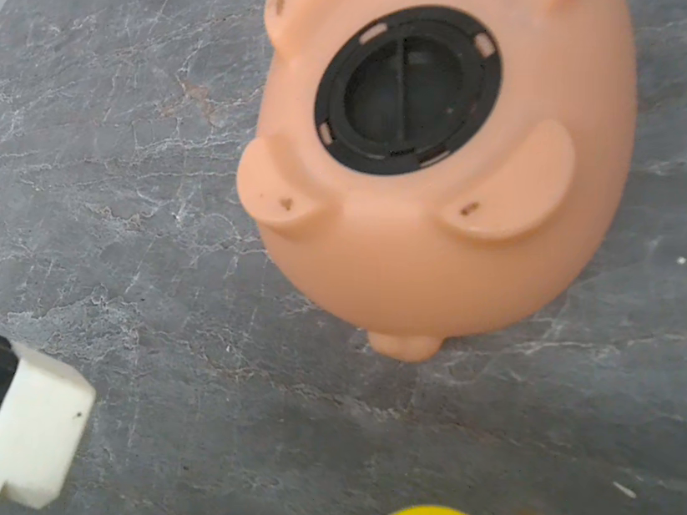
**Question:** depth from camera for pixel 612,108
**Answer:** roughly 16.4 centimetres

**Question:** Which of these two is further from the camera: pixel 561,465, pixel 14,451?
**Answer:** pixel 561,465

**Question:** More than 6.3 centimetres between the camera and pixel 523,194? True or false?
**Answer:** true

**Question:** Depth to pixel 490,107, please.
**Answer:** roughly 15.3 centimetres

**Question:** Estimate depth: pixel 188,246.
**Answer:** roughly 27.3 centimetres

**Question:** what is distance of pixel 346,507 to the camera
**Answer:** roughly 20.3 centimetres

